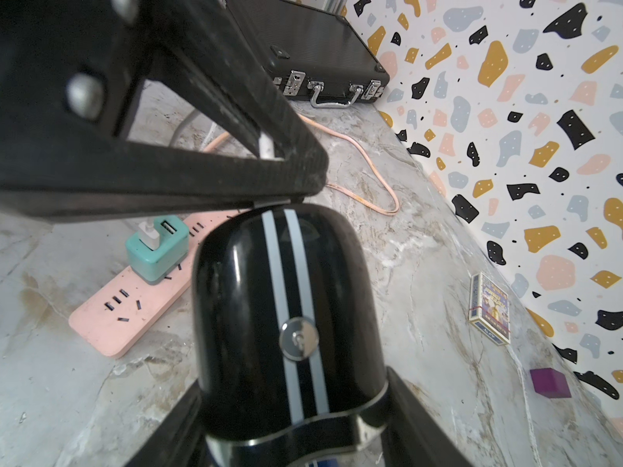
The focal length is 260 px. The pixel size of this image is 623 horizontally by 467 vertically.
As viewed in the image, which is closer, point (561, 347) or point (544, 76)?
point (544, 76)

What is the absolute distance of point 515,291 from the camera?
0.527 metres

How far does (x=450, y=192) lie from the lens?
0.562 m

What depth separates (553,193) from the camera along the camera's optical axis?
0.451 meters

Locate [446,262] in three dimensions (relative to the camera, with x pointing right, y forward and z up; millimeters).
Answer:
(224, 449, -46)

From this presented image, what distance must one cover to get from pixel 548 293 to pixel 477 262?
13.5cm

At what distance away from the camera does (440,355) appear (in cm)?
35.4

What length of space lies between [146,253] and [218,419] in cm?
15.2

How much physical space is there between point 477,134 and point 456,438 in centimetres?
45.7

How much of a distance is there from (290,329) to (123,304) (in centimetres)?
19.6

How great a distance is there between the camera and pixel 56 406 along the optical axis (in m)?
0.176

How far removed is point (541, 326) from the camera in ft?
1.684

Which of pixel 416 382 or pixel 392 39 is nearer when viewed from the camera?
pixel 416 382

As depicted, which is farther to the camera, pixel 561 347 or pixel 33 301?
pixel 561 347

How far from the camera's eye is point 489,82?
1.536 ft

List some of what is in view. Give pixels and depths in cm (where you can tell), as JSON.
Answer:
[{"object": "white charging cable", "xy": [266, 147]}, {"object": "black electric shaver", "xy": [285, 315], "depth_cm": 7.0}, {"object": "bench", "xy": [32, 384], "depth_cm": 17.6}]

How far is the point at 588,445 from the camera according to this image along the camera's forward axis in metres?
0.399

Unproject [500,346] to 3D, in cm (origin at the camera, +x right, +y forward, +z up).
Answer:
(28.6, 41.4, -16.0)
